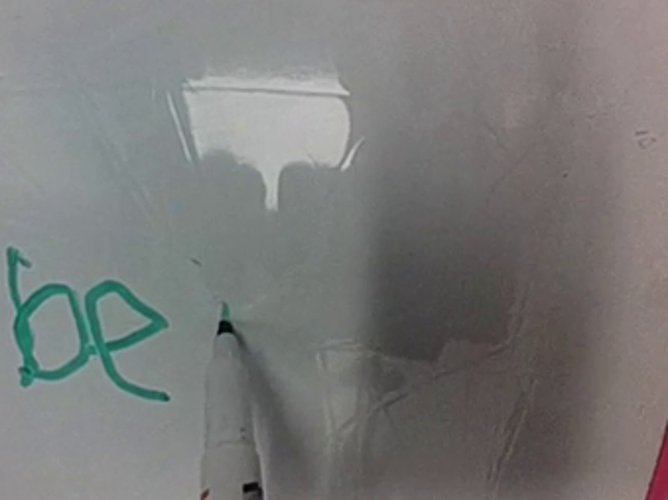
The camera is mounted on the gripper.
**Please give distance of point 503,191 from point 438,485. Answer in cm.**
About 7 cm.

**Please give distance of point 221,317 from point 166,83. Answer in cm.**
About 5 cm.

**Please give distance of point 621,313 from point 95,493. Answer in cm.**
About 13 cm.

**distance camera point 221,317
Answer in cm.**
About 14 cm.

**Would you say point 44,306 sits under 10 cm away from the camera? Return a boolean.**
False

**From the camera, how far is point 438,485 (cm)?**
About 14 cm.

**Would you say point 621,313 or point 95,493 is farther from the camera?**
Point 95,493.

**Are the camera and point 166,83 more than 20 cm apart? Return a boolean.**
False

